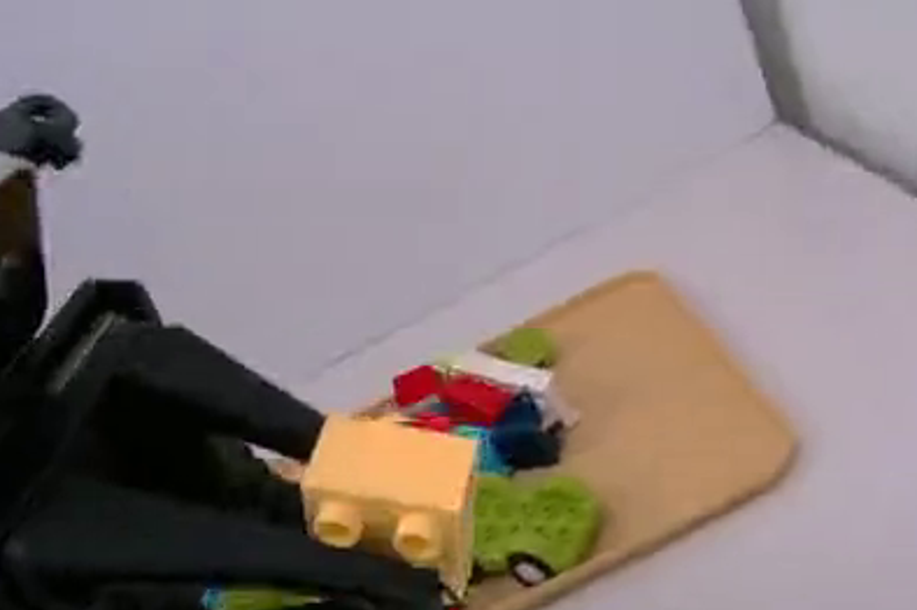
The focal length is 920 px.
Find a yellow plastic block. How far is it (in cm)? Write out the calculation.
Position in the image: (389, 490)
Edges: (380, 551), (408, 426)
Size in the image = √((408 - 380)² + (551 - 426)²) = 128 px
Actual size ≈ 2.6 cm
Distance = focal length · actual size / size in the image = 920 · 2.6 / 128 = 18.7 cm
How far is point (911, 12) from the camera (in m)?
0.576
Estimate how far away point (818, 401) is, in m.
0.520
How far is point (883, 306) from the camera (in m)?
0.562
